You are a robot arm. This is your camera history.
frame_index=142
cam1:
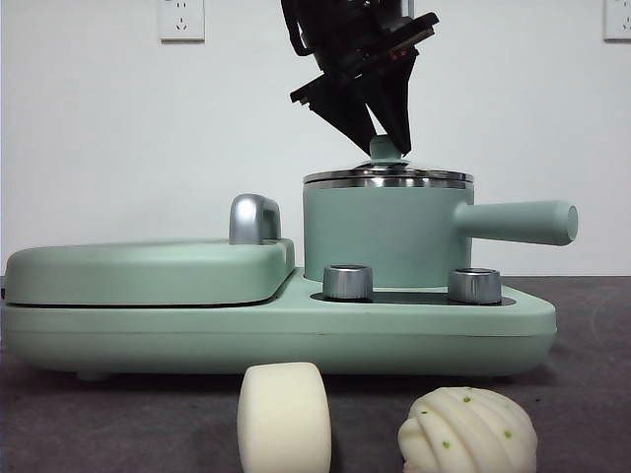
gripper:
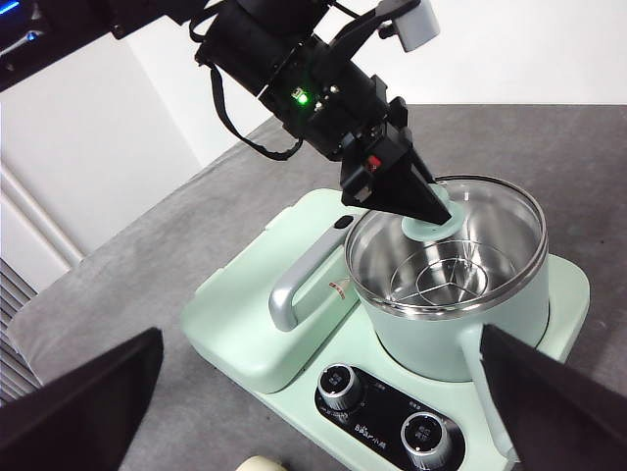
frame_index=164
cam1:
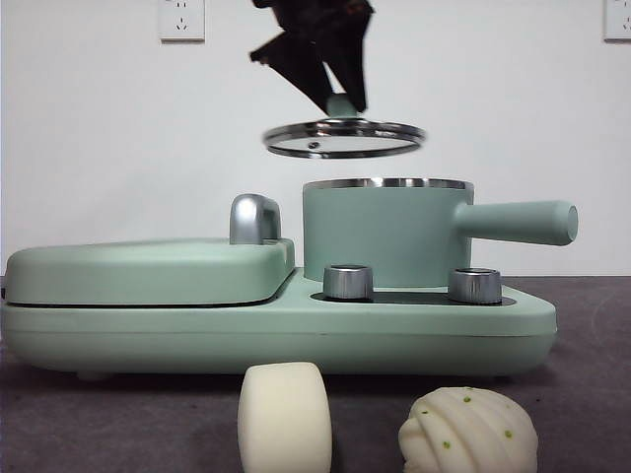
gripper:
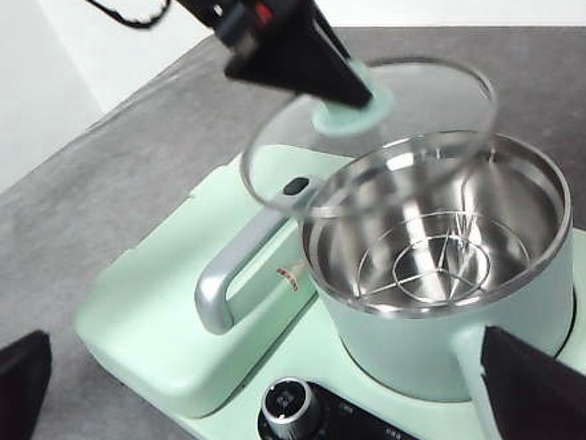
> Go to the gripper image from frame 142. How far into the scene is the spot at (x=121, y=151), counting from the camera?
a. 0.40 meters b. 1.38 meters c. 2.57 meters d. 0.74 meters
b
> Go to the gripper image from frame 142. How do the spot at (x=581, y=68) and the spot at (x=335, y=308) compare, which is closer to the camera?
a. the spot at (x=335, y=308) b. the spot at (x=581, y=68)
a
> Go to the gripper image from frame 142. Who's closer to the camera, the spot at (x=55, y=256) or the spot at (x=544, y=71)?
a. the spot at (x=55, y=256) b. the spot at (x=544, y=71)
b
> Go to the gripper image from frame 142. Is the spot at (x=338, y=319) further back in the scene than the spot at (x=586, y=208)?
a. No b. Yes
a
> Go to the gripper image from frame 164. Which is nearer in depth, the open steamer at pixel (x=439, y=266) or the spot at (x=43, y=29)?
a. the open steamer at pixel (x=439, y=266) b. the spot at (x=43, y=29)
a
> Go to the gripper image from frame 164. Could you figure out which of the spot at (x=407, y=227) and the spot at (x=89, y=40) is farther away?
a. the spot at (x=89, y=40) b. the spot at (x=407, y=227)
a
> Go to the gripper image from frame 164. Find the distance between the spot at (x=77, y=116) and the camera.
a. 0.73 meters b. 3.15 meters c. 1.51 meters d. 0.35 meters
c
